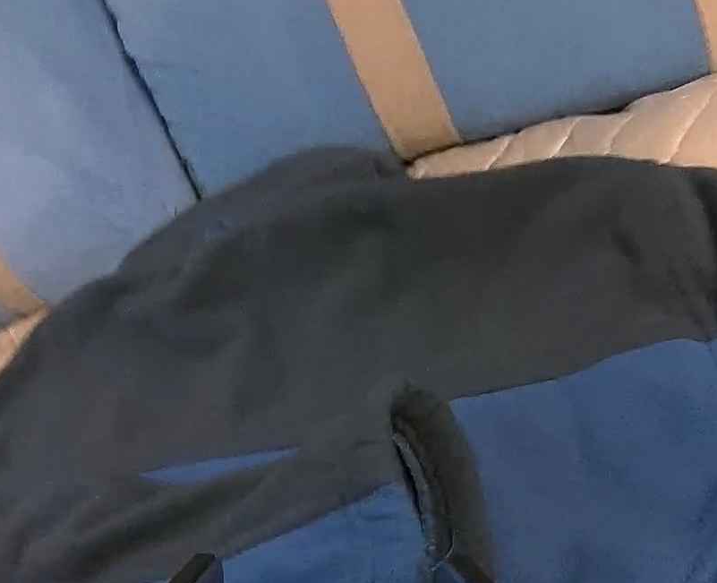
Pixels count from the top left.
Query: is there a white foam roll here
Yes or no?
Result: no
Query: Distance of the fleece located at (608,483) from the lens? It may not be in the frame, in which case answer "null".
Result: 189 millimeters
